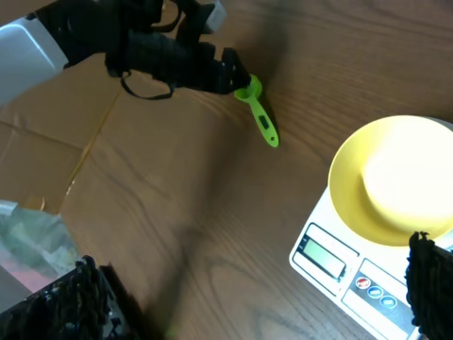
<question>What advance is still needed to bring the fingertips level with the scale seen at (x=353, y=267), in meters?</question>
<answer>I'd say 0.182 m.</answer>
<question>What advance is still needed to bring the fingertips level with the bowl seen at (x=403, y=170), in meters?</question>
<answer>I'd say 0.201 m.</answer>
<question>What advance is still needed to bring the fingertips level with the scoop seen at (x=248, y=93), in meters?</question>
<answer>I'd say 0.412 m.</answer>
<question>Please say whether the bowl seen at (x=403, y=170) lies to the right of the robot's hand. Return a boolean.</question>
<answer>True</answer>
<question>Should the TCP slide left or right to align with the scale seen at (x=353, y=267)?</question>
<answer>My answer: right.</answer>
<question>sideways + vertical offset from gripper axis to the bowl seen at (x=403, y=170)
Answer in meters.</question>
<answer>In the gripper's frame, pointing the fingers straight at the bowl seen at (x=403, y=170) calls for a shift of 0.155 m to the right and 0.055 m down.</answer>
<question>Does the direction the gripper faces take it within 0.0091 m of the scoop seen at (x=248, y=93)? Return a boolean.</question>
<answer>False</answer>
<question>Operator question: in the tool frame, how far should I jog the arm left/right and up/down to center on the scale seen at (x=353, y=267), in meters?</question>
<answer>Move 0.115 m to the right and 0.161 m down.</answer>
